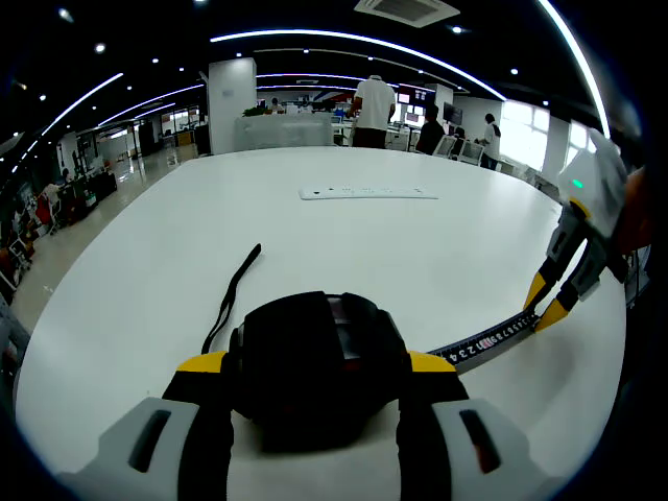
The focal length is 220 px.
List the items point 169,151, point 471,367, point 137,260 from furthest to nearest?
point 169,151 > point 137,260 > point 471,367

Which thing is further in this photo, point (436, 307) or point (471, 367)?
point (436, 307)

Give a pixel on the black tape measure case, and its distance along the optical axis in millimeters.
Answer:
(314, 360), 66 millimeters

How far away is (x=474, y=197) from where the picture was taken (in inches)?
18.64

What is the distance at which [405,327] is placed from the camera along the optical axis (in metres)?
0.167

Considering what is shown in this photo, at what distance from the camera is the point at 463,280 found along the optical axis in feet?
0.704

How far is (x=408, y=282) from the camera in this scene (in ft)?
0.695

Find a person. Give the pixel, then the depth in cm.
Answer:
(373, 111), 214.4 cm

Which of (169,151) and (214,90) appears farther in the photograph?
(169,151)

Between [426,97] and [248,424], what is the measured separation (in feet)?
12.434

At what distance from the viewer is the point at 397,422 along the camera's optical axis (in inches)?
4.05

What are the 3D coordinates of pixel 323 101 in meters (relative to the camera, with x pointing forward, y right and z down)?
(4.869, -0.005, -4.072)

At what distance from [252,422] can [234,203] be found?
1.135 feet

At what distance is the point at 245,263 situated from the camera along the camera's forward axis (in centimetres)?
21.6

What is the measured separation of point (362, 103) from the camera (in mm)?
2165

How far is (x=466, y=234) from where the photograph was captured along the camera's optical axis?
303 millimetres

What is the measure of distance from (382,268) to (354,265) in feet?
0.101

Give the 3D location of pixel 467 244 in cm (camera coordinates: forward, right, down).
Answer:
(27.7, 21.6, -1.2)

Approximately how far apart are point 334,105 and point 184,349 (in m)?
5.932
